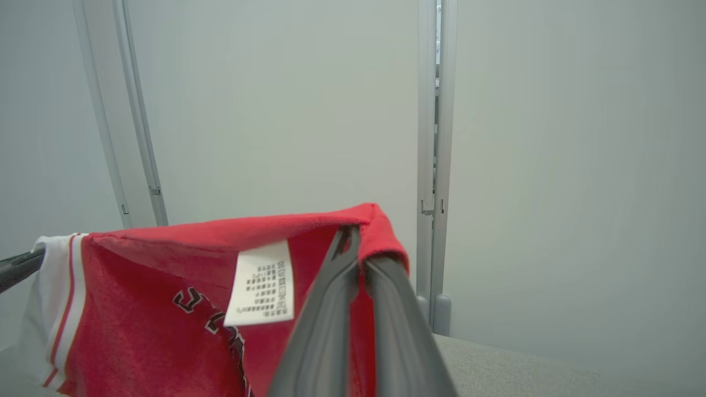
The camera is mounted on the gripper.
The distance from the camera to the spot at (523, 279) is 60 cm.
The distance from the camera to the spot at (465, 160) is 59 cm.
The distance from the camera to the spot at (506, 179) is 57 cm.
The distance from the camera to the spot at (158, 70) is 85 cm.
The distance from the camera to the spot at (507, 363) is 35 cm.
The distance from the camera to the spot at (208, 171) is 87 cm.
